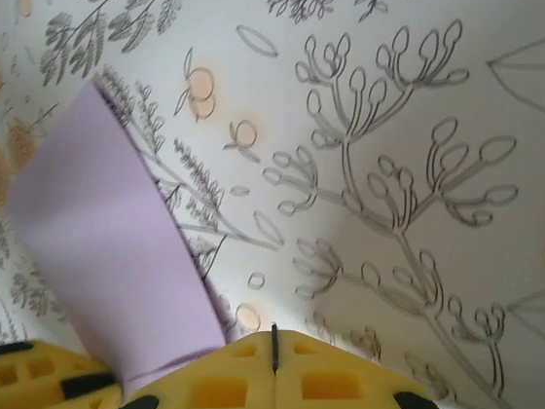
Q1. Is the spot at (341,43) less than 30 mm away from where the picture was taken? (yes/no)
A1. no

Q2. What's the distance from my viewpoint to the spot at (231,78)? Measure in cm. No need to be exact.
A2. 10 cm

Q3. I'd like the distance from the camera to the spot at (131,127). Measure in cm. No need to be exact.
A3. 13 cm

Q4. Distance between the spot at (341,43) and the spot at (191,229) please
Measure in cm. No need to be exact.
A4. 7 cm

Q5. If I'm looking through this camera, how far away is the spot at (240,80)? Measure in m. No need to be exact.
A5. 0.10 m

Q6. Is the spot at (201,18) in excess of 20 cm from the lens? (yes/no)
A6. no

